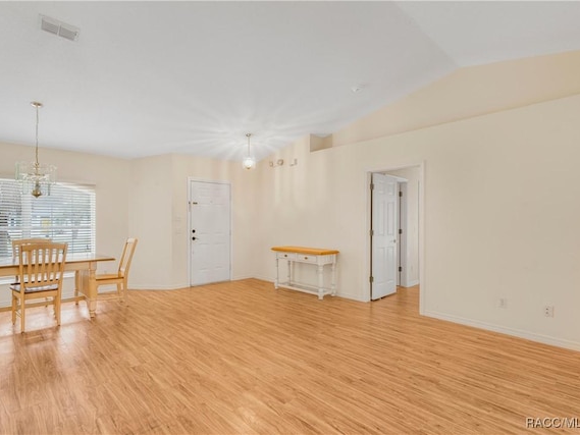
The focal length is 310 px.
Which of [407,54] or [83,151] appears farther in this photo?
[83,151]

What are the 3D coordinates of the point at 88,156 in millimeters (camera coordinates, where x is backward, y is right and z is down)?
(-5511, -3708, -1122)

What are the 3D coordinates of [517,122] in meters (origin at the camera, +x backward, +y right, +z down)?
(-3.62, 2.55, -1.07)

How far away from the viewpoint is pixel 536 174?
11.5 ft

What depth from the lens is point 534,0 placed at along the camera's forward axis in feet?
8.86

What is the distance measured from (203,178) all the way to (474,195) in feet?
15.2

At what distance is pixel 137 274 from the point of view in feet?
19.2

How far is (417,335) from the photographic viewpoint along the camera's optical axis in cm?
358

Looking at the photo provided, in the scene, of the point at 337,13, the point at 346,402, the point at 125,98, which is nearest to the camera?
the point at 346,402

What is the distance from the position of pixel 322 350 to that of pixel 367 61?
325 centimetres

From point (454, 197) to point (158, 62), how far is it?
150 inches

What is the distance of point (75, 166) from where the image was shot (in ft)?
17.5

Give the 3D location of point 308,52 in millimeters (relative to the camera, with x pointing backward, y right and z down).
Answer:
(-3302, 189, -1752)

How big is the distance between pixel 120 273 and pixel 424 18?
16.9ft

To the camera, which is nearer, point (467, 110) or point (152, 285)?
point (467, 110)

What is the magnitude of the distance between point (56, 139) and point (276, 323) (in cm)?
438

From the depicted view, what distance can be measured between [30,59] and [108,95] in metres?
0.82

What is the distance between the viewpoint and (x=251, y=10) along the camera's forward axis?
8.54 feet

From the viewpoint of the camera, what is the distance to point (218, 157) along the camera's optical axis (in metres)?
6.34

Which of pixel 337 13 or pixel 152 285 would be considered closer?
pixel 337 13

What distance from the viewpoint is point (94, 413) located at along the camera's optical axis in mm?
2033

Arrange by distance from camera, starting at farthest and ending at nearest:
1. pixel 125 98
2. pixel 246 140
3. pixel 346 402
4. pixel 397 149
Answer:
1. pixel 246 140
2. pixel 397 149
3. pixel 125 98
4. pixel 346 402

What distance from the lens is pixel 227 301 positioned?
501cm
